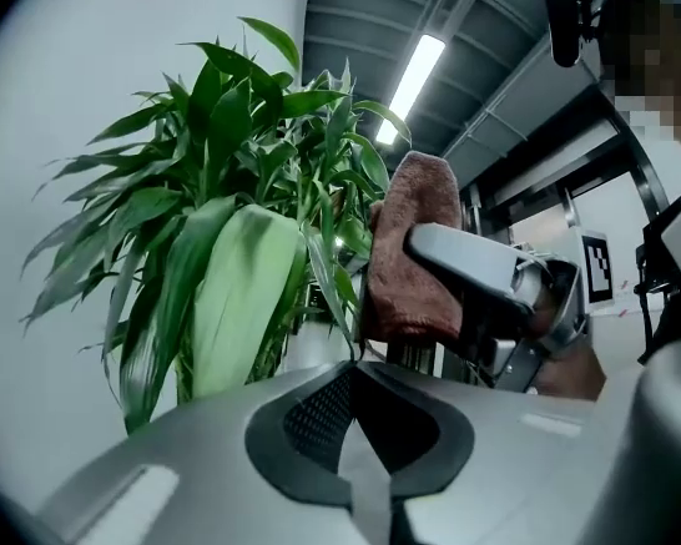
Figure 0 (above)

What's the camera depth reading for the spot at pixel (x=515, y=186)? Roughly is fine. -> That's 5 feet.
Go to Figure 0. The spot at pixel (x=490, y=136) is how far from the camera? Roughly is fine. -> The spot at pixel (x=490, y=136) sits about 4 feet away.
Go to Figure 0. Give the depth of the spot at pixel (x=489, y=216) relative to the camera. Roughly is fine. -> It's roughly 6 feet from the lens.
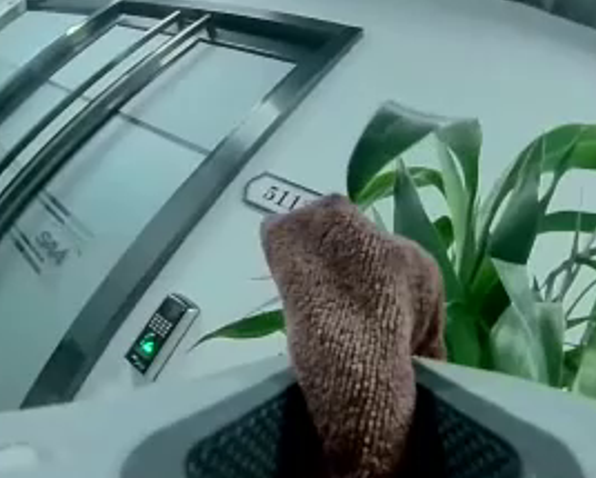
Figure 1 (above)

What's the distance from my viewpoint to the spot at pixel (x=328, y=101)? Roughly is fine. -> Depth: 3 feet.
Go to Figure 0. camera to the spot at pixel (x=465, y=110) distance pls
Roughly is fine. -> It's about 4 feet away.
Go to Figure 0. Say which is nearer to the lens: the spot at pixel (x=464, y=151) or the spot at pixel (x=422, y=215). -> The spot at pixel (x=422, y=215), I think.
